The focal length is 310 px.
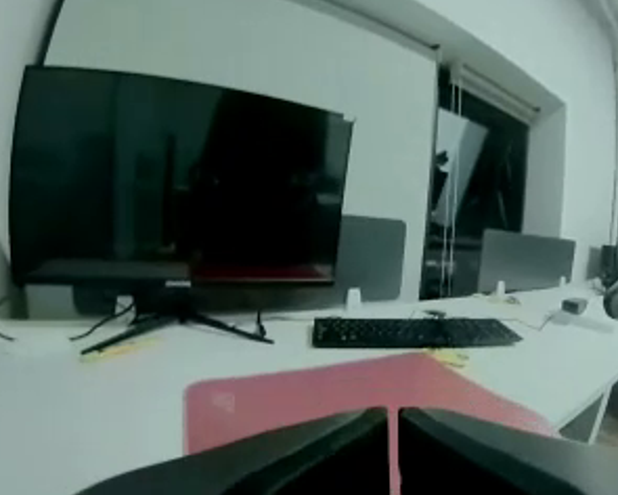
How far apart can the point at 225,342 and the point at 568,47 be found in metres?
2.331

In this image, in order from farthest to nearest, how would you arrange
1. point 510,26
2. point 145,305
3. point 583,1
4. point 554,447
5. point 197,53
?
point 583,1
point 510,26
point 197,53
point 145,305
point 554,447

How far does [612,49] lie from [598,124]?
1.014 metres

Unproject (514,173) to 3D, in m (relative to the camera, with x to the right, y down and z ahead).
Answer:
(1.189, -0.459, 1.577)

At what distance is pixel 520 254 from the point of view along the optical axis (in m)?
1.084

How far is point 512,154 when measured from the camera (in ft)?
5.114

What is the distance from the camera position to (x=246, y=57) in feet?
2.947

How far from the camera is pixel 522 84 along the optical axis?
1.243m

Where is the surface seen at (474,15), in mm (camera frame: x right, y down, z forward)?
(625, -985, 1017)

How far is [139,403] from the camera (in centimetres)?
38.1

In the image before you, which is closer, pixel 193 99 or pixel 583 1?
pixel 193 99

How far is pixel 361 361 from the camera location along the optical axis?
0.511 metres

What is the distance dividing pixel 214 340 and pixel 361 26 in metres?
1.108

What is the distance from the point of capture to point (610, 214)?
1667mm

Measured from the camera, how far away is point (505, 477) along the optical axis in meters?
0.049

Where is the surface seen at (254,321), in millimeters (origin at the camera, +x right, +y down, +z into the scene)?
(-124, 164, 714)

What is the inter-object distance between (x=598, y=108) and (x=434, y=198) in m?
1.608

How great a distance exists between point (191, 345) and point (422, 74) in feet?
3.967

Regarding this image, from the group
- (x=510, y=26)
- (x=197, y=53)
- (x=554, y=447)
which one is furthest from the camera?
(x=510, y=26)

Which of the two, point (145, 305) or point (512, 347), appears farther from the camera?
point (145, 305)

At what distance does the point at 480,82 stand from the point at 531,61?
30.2 centimetres

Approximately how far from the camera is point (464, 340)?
0.576 m

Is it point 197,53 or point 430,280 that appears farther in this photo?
point 430,280
